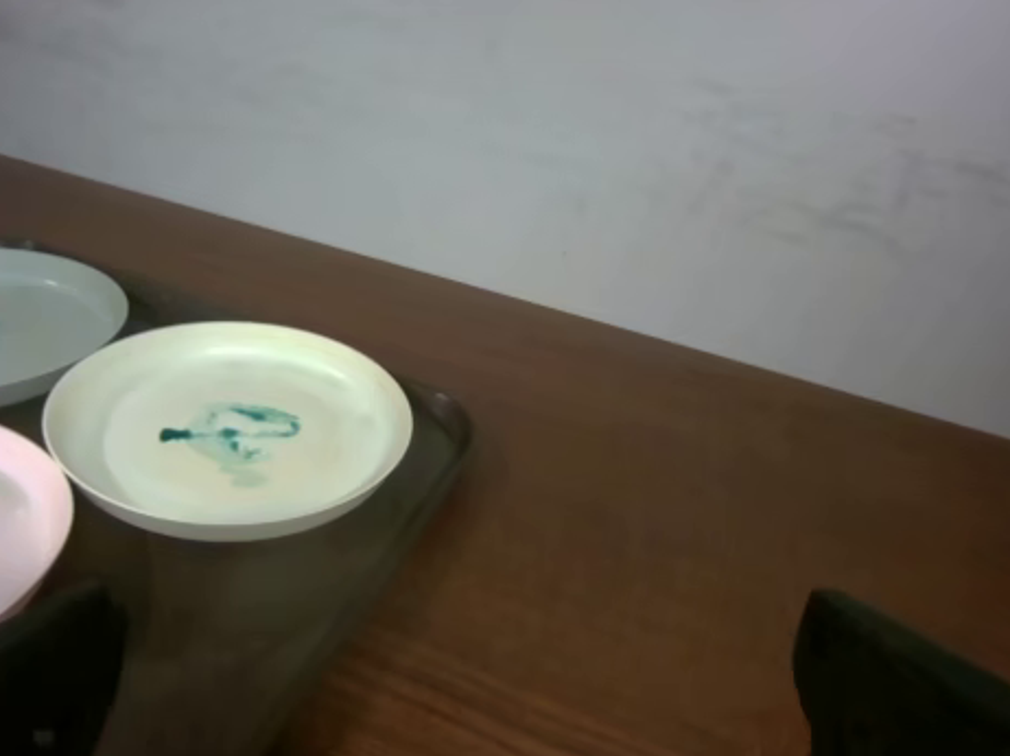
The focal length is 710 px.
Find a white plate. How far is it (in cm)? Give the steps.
Position in the image: (230, 427)
Edge pixels: (44, 431), (409, 431)
Size in the image = 409 - 44 = 365 px
Real size ~ 18.3 cm
Distance = focal length * real size / size in the image = 710 * 18.3 / 365 = 35.6 cm
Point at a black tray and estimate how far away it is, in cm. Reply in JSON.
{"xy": [245, 608], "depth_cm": 29.3}
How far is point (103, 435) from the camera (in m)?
0.36
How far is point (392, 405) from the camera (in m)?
0.42
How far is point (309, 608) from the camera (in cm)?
30.0
